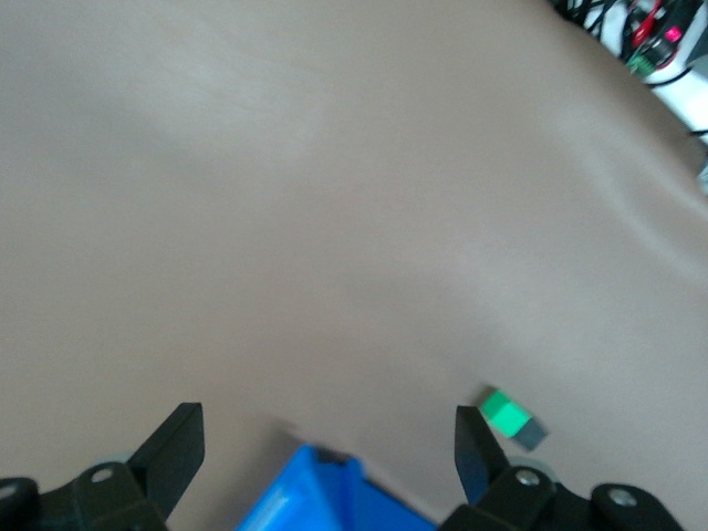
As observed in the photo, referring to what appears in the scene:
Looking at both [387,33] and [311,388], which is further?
[311,388]

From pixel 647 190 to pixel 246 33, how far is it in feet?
1.598

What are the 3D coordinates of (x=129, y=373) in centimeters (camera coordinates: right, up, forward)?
(-27.7, -12.6, 52.0)

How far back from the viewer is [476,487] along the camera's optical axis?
0.125 meters

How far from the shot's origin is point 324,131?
0.475 meters

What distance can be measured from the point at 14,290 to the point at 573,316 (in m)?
0.667

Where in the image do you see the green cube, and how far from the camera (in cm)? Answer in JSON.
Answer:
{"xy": [506, 416], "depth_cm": 51.8}

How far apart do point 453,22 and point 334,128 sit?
0.170 m

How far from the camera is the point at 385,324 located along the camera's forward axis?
0.518 metres

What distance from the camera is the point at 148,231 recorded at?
490mm

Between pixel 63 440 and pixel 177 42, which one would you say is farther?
pixel 63 440

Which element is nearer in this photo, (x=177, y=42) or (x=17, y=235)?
(x=177, y=42)

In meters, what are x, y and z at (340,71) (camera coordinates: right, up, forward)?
(-0.018, 0.216, 0.464)

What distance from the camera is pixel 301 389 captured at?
530 mm

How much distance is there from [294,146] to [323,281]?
15.7cm

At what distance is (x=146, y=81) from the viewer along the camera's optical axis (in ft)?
1.510

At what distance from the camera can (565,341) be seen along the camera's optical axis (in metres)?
0.528

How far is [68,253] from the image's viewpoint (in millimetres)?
492
